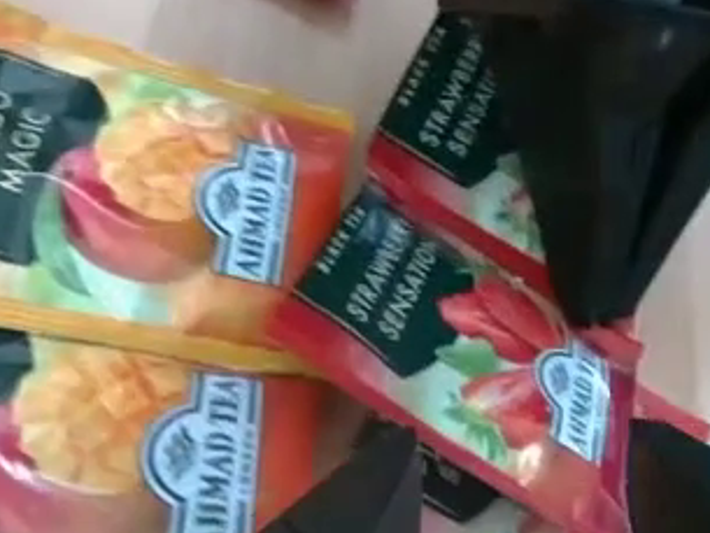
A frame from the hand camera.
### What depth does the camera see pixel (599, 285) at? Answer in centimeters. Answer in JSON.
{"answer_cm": 13.9}

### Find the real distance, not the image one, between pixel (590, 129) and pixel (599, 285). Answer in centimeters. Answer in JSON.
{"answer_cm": 3.1}

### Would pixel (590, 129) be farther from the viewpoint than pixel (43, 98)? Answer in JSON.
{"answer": false}

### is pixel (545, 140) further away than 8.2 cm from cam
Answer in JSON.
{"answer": true}

